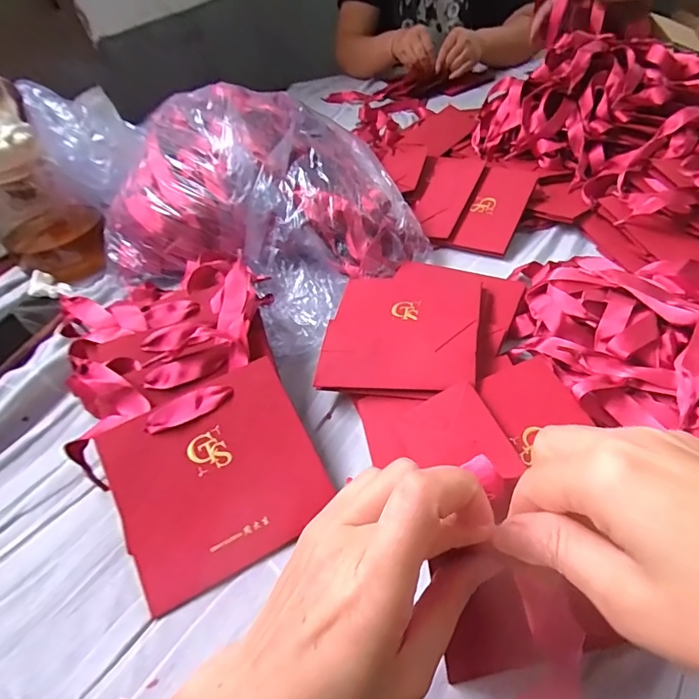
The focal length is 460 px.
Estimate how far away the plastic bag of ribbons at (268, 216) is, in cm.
54.3
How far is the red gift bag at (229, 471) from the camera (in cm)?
33.9
